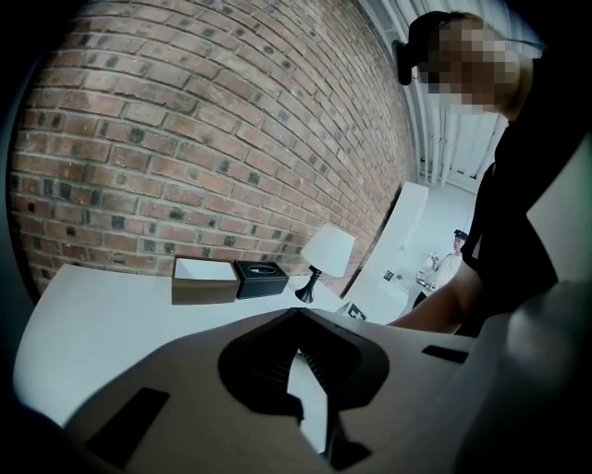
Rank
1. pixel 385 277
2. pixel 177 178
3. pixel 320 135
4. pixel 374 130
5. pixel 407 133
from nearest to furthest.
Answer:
pixel 177 178
pixel 320 135
pixel 374 130
pixel 407 133
pixel 385 277

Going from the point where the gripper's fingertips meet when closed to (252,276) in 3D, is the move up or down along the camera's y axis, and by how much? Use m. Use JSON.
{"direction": "down", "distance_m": 0.088}

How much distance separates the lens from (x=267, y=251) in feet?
2.025

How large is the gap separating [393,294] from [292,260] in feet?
3.970

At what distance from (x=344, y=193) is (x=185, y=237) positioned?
0.801 m

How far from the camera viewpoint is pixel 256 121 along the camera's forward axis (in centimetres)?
35.4

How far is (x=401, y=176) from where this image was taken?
4.358 ft

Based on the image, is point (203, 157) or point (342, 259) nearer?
point (203, 157)

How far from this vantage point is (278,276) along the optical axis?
1.803 ft

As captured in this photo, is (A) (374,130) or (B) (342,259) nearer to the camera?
(B) (342,259)

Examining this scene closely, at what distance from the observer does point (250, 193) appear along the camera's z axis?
455 millimetres

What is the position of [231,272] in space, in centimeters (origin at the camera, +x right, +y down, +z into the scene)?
(-21.8, 12.5, 44.3)

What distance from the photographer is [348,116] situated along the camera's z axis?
0.537m

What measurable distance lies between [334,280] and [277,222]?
0.978 metres

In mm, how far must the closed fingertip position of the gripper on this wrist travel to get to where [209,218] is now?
425

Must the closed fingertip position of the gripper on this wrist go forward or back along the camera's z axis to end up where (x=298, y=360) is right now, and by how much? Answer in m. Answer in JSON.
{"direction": "forward", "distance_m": 0.217}

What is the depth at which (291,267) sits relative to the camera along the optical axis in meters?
0.774

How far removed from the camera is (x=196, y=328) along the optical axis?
287mm

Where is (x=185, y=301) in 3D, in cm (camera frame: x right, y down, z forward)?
(-32.1, 19.0, 32.2)

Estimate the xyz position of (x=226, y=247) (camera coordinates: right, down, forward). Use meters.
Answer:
(-0.258, 0.042, 0.485)

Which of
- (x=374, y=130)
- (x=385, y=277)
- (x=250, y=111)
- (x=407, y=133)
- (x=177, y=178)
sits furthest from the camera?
(x=385, y=277)

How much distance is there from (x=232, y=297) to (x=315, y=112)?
758 mm

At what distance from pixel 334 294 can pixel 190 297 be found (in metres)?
0.748

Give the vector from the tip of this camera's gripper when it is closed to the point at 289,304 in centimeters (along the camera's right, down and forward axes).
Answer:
(-3.2, 23.8, 45.3)

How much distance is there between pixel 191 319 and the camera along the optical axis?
0.299 m

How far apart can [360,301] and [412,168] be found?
1932 millimetres

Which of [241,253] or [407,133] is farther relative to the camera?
[407,133]
